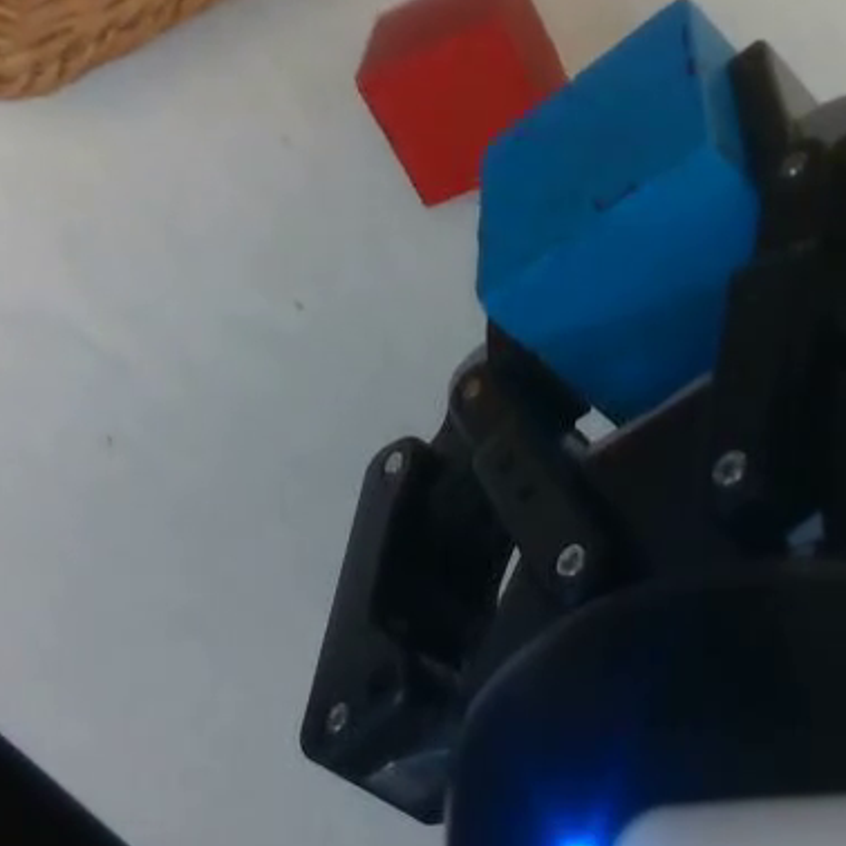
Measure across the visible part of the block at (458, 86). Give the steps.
Real size ≈ 6.2 cm
Endpoints: (379, 124), (551, 43)
Size in pixels = √((551 − 379)² + (124 − 43)²) = 190 px
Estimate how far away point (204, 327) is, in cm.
53.0
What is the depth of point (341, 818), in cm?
71.9
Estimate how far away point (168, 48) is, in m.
0.46
